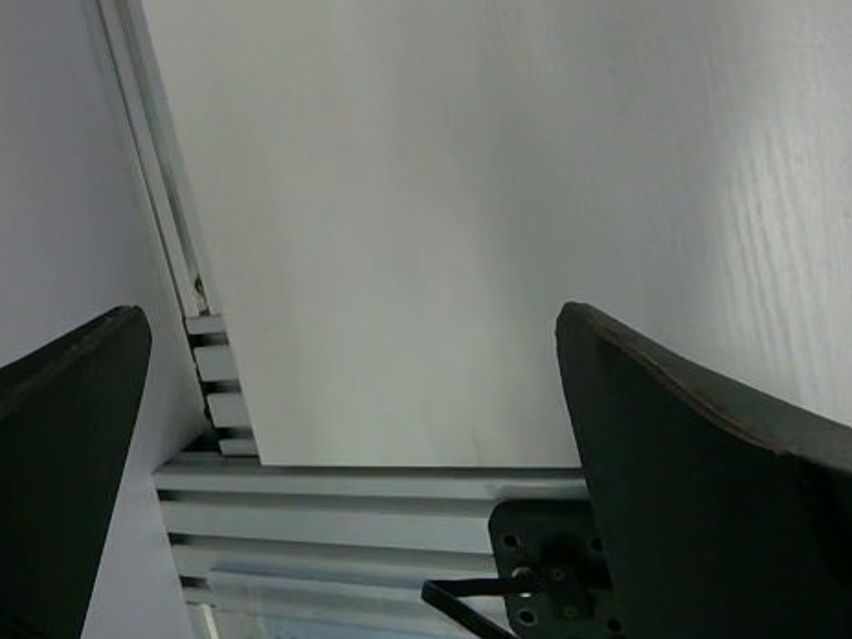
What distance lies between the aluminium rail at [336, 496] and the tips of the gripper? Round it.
roughly 0.26m

